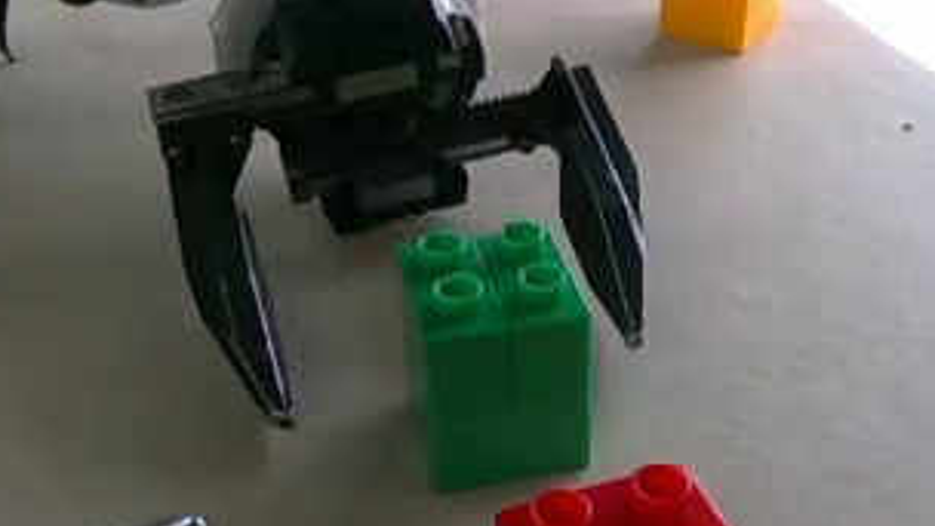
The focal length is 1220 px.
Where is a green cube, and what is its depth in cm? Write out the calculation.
Location: (499, 321)
Edges: (487, 238), (515, 476)
Span in pixels = √((515 - 487)² + (476 - 238)²) = 240 px
Physical span ≈ 4.6 cm
Distance = focal length × physical span / span in pixels = 1220 × 4.6 / 240 = 23.4 cm
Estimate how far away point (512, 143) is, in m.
0.285
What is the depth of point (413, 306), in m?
0.221
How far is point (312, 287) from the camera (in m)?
0.291
